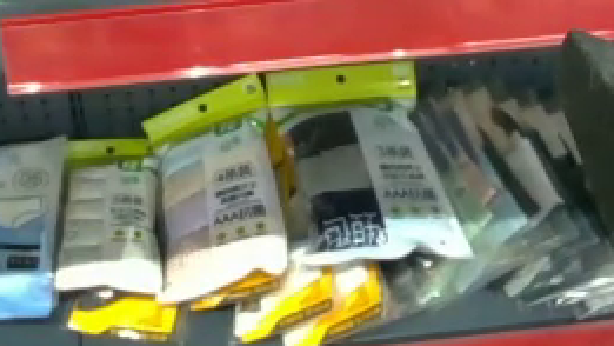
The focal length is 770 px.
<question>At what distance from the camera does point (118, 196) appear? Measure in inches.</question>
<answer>~31.5 inches</answer>
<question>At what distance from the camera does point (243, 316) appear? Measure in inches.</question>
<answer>~33.4 inches</answer>
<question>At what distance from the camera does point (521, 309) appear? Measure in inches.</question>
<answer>~40.3 inches</answer>
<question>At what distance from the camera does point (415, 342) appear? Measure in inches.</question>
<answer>~37.6 inches</answer>
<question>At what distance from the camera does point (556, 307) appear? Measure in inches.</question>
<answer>~41.0 inches</answer>
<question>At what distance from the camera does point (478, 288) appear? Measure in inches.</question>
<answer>~39.8 inches</answer>
